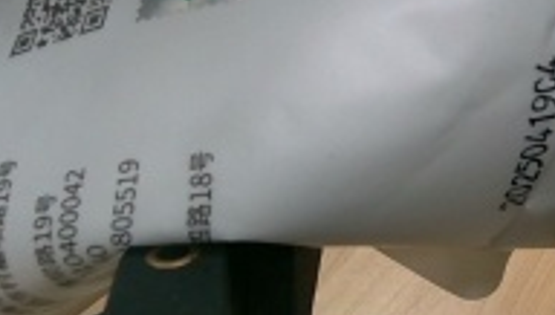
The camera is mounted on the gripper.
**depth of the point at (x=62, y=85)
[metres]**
0.080 m

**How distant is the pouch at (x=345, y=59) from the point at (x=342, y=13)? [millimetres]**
5 mm

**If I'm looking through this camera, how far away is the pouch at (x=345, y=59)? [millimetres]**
61 mm

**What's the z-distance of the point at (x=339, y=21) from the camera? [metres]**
0.063 m

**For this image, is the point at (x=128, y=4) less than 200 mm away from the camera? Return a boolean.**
True

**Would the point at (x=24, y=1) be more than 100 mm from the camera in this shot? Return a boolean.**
False

